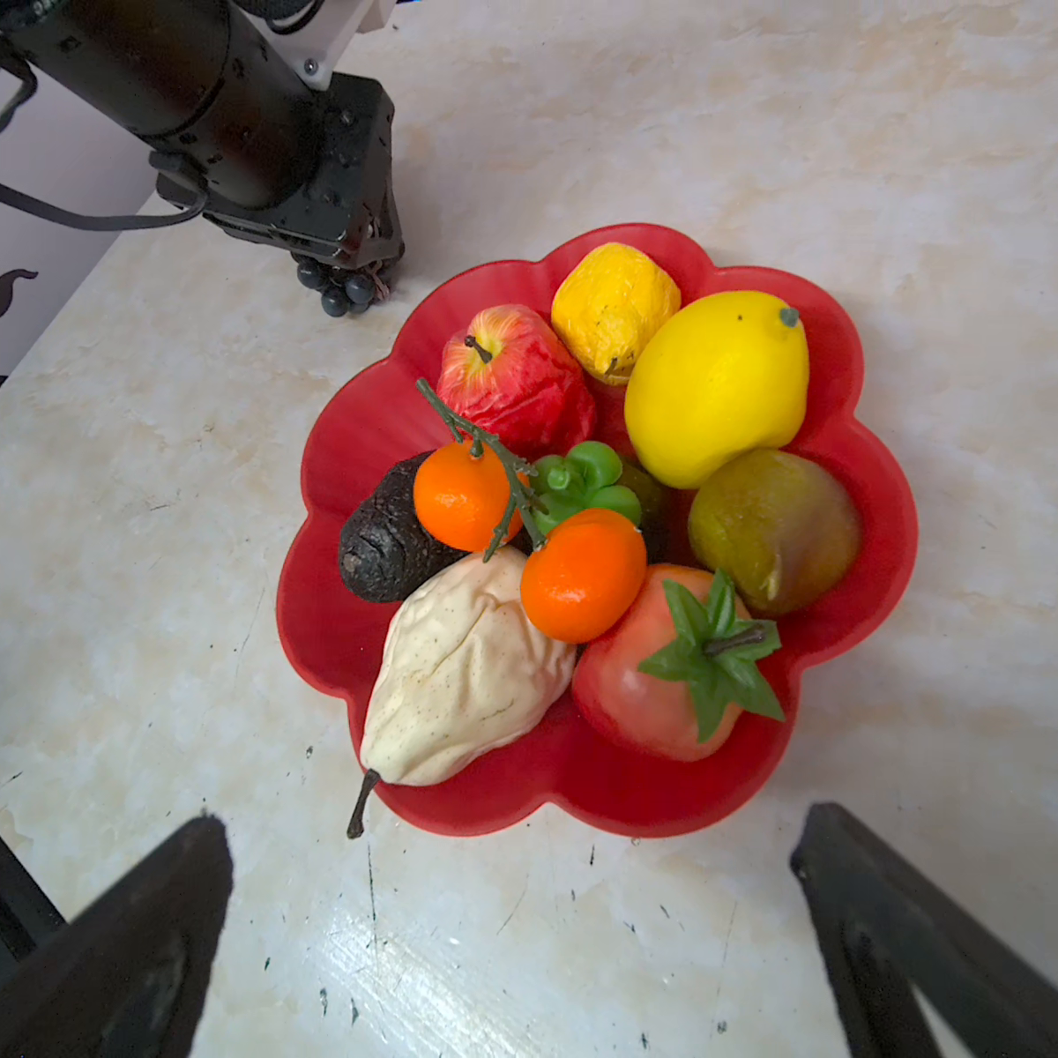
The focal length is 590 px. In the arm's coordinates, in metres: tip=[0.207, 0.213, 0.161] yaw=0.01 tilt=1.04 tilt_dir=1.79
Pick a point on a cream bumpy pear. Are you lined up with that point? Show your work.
Cream bumpy pear: pixel (460, 677)
Going straight down, the gripper lands at: (660, 874)
Offset right in the image: about -0.050 m
Offset up in the image: about 0.053 m
Image right, in the arm's axes = (cos(yaw), sin(yaw)) = (cos(0.01), sin(0.01)) = (1.000, 0.010)
Image up, in the arm's axes = (-sin(yaw), cos(yaw)) = (-0.010, 1.000)
Move = offset right * image right + offset up * image up = -0.050 * (1.000, 0.010) + 0.053 * (-0.010, 1.000) = (-0.051, 0.052) m
Goal = tip + move = (0.207, 0.213) + (-0.051, 0.052) = (0.156, 0.265) m
Length of the move = sqrt((-0.051)^2 + 0.052^2) = 0.073 m
Lined up (within 0.02 m)? 0.073 >= 0.02, so no
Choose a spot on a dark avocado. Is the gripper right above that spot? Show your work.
Dark avocado: pixel (381, 549)
Going straight down, the gripper lands at: (660, 874)
Offset right in the image: about -0.086 m
Offset up in the image: about 0.103 m
Image right, in the arm's axes = (cos(yaw), sin(yaw)) = (cos(0.01), sin(0.01)) = (1.000, 0.010)
Image up, in the arm's axes = (-sin(yaw), cos(yaw)) = (-0.010, 1.000)
Move = offset right * image right + offset up * image up = -0.086 * (1.000, 0.010) + 0.103 * (-0.010, 1.000) = (-0.087, 0.102) m
Goal = tip + move = (0.207, 0.213) + (-0.087, 0.102) = (0.120, 0.315) m
Length of the move = sqrt((-0.087)^2 + 0.102^2) = 0.134 m
Lined up (within 0.02 m)? 0.134 >= 0.02, so no
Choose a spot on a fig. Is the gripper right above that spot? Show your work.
Fig: pixel (771, 527)
Going straight down, the gripper lands at: (660, 874)
Offset right in the image: about 0.055 m
Offset up in the image: about 0.084 m
Image right, in the arm's axes = (cos(yaw), sin(yaw)) = (cos(0.01), sin(0.01)) = (1.000, 0.010)
Image up, in the arm's axes = (-sin(yaw), cos(yaw)) = (-0.010, 1.000)
Move = offset right * image right + offset up * image up = 0.055 * (1.000, 0.010) + 0.084 * (-0.010, 1.000) = (0.054, 0.085) m
Goal = tip + move = (0.207, 0.213) + (0.054, 0.085) = (0.261, 0.298) m
Length of the move = sqrt(0.054^2 + 0.085^2) = 0.101 m
Lined up (within 0.02 m)? 0.101 >= 0.02, so no
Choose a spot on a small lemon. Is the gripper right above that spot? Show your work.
Small lemon: pixel (610, 307)
Going straight down, the gripper lands at: (660, 874)
Offset right in the image: about 0.013 m, after correcting for the viewing angle (in raw pixels, the point is left of the landing spot)
Offset up in the image: about 0.194 m
Image right, in the arm's axes = (cos(yaw), sin(yaw)) = (cos(0.01), sin(0.01)) = (1.000, 0.010)
Image up, in the arm's axes = (-sin(yaw), cos(yaw)) = (-0.010, 1.000)
Move = offset right * image right + offset up * image up = 0.013 * (1.000, 0.010) + 0.194 * (-0.010, 1.000) = (0.011, 0.194) m
Goal = tip + move = (0.207, 0.213) + (0.011, 0.194) = (0.218, 0.407) m
Length of the move = sqrt(0.011^2 + 0.194^2) = 0.194 m
Lined up (within 0.02 m)? 0.194 >= 0.02, so no
